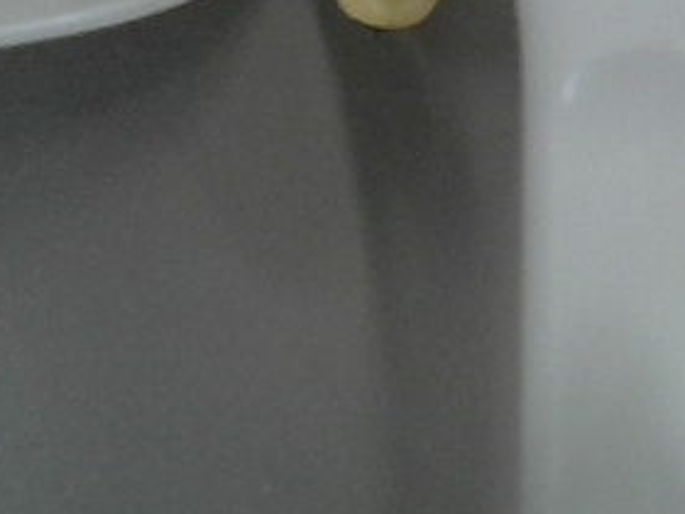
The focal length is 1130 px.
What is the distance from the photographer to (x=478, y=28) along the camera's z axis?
19.4 centimetres

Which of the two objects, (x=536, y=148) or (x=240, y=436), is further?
(x=240, y=436)

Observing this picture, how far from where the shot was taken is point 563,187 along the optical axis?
4.20 inches

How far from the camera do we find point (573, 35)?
0.341 ft

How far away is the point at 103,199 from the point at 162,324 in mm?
27

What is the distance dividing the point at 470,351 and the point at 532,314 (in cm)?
10.9

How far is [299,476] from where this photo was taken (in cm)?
23.6

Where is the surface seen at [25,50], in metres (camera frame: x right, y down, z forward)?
(-0.056, -0.037, 0.210)

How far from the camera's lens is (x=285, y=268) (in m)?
0.22

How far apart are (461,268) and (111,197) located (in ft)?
0.22

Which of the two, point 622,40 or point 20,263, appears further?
point 20,263

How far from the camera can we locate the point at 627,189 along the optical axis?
0.346 feet

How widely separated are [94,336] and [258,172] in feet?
0.16

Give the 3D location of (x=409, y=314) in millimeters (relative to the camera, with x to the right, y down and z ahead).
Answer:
(13, 11, 218)

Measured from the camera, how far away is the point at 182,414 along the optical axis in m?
0.23

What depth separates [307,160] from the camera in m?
0.21

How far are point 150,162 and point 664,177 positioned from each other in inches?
5.06

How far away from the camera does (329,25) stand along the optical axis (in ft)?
0.65

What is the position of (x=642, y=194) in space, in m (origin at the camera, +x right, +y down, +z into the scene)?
(0.028, -0.006, 0.105)

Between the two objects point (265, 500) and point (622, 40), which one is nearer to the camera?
point (622, 40)

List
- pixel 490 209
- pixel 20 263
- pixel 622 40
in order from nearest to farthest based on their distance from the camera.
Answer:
pixel 622 40
pixel 490 209
pixel 20 263

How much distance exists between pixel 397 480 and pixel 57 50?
0.10 metres

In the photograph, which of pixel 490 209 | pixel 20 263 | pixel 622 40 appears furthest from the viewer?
pixel 20 263
